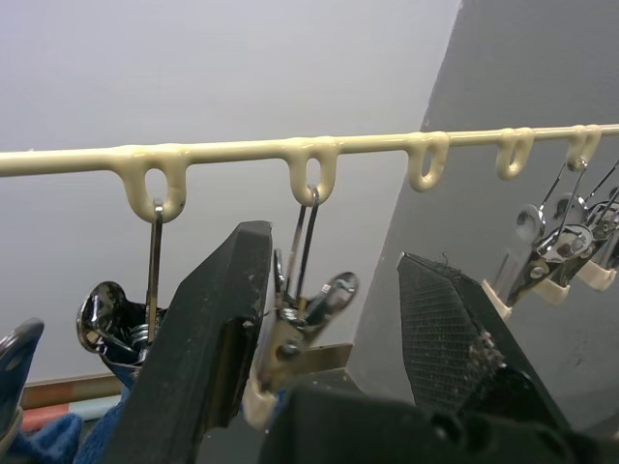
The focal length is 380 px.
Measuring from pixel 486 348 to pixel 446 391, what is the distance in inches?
0.48

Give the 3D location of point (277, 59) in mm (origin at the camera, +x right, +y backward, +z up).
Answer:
(-56, -668, 302)

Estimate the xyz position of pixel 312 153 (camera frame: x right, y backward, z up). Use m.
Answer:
(0.001, -0.119, 0.024)

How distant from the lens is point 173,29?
591 mm

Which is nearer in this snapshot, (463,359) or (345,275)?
(463,359)

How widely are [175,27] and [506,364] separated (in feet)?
2.210

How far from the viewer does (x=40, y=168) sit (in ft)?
0.312

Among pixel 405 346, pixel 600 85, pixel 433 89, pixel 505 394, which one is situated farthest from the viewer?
pixel 433 89

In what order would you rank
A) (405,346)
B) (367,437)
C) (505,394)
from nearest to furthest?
(367,437), (505,394), (405,346)

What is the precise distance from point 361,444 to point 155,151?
9.0cm

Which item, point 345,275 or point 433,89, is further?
point 433,89

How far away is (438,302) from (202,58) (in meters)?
0.655

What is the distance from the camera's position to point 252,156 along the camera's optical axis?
117 millimetres

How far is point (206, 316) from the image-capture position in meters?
0.064

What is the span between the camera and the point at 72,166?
0.314 feet

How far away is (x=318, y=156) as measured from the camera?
0.392ft

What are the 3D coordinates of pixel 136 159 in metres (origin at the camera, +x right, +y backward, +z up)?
(-0.045, -0.101, 0.019)

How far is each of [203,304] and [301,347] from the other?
0.171 ft

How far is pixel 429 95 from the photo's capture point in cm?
79.6

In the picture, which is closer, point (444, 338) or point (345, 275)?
point (444, 338)

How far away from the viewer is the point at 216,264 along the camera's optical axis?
0.260 ft

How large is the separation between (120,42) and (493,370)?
67.7 cm

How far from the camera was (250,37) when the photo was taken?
63.8cm
